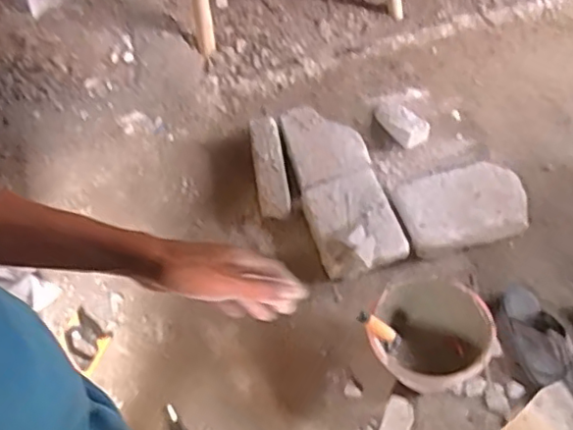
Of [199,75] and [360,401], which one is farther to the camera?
[199,75]

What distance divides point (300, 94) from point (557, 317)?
3.261 ft

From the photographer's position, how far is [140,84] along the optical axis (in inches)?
81.38

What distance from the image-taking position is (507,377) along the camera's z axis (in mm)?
1395

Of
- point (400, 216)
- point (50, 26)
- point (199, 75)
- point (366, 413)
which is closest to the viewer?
point (366, 413)

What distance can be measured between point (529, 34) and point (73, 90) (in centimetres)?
159.4

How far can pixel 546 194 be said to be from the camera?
5.674 feet

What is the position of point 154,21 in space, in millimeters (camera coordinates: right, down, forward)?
(-503, -739, 2302)

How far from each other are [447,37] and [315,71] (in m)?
0.463

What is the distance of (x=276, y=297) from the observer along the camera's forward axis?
0.566 m

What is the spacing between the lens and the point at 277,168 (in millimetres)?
1687

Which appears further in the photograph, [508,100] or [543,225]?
[508,100]

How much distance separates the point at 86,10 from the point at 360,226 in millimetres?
1562

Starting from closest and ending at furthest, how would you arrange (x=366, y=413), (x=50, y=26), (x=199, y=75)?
(x=366, y=413)
(x=199, y=75)
(x=50, y=26)

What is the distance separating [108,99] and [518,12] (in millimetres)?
1475

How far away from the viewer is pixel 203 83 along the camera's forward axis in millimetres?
2090

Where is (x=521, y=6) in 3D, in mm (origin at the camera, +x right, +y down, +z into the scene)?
(845, -751, 2249)

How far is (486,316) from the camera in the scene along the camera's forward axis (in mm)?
1294

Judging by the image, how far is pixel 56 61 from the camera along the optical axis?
2.201 meters

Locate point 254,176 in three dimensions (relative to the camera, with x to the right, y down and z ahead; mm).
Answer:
(-92, -111, 1746)

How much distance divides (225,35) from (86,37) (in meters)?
0.527

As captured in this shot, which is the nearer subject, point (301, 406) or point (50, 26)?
point (301, 406)

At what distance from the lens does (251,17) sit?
7.848ft
